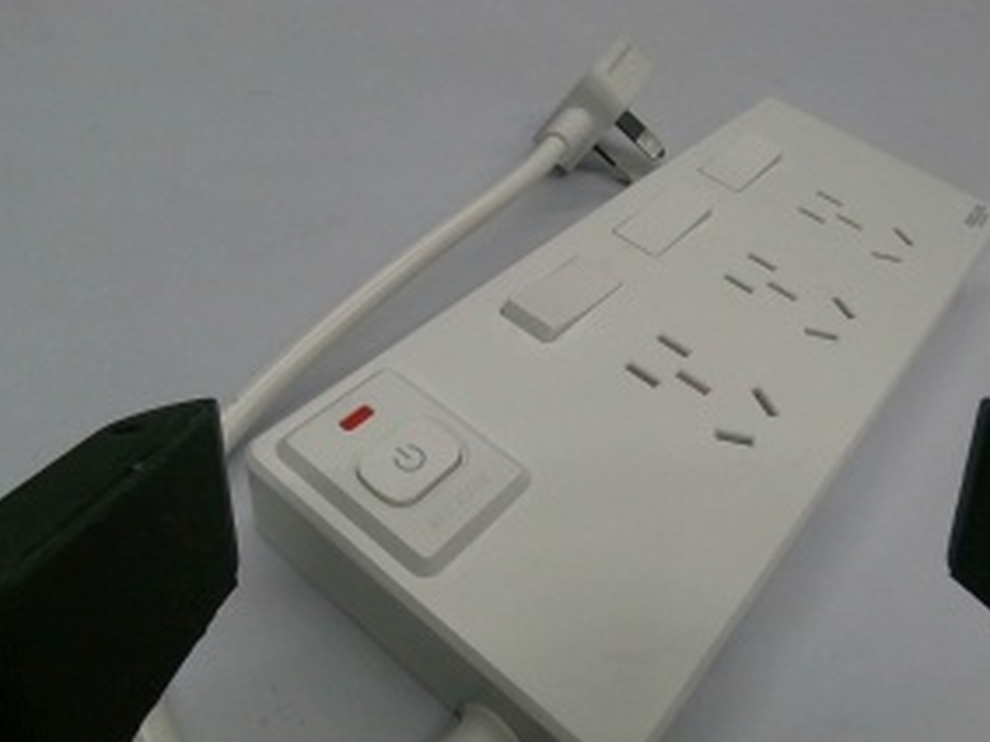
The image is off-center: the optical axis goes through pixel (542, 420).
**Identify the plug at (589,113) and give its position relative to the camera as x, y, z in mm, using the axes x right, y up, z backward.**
[14, 93, -230]

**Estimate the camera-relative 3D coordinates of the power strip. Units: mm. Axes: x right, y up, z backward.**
[0, -13, -140]

